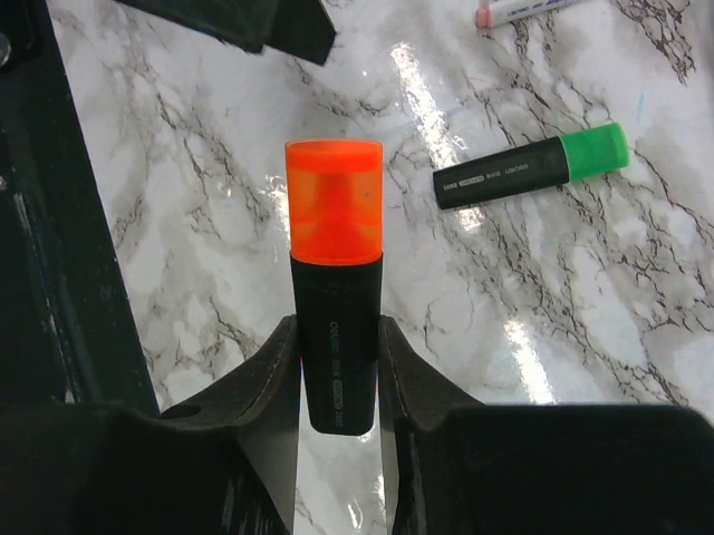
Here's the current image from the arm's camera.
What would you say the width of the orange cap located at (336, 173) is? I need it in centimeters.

2.5 centimeters

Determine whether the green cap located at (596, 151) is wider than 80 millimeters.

no

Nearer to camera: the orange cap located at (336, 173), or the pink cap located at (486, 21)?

the orange cap

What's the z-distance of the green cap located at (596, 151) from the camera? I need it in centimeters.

23.8 centimeters

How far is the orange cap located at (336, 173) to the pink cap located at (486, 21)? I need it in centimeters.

21.4 centimeters

